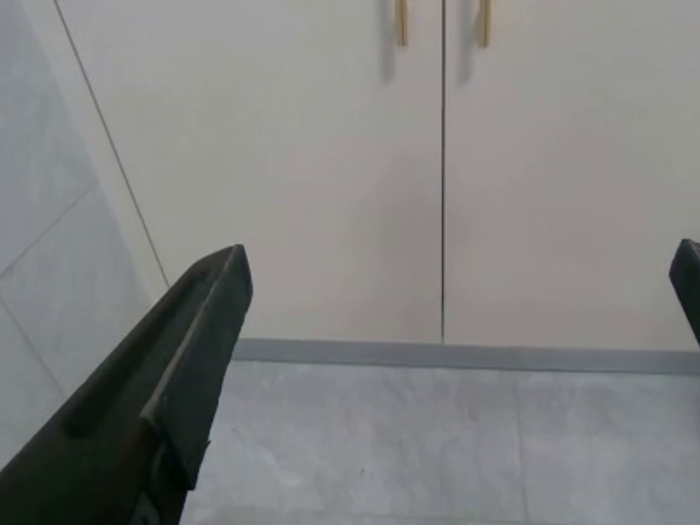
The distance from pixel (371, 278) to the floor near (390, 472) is 0.309 m.
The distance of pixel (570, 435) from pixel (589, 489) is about 0.091 m.
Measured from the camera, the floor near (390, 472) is 0.864 m away.
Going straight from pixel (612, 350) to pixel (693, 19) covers 0.549 m.
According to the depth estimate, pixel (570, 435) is 0.863 m from the camera.
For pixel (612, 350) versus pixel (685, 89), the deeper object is pixel (612, 350).
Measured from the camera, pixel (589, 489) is 0.798 m away.
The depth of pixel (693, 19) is 0.540 m.
